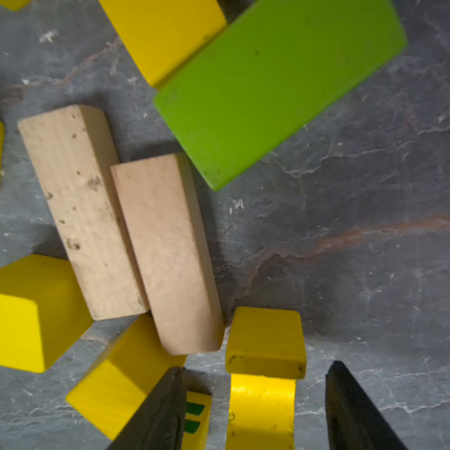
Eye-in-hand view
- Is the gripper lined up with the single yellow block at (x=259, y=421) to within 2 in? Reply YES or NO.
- YES
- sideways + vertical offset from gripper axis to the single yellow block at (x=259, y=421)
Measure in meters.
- Move 0.002 m right and 0.032 m down.
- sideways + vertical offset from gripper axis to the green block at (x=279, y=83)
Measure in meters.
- Move 0.006 m right and 0.089 m up.
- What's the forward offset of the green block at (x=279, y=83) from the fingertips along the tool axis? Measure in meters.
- 0.018 m.
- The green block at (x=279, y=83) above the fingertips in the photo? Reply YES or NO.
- YES.
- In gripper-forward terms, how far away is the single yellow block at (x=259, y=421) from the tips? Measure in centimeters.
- 0.8 cm from the fingertips.
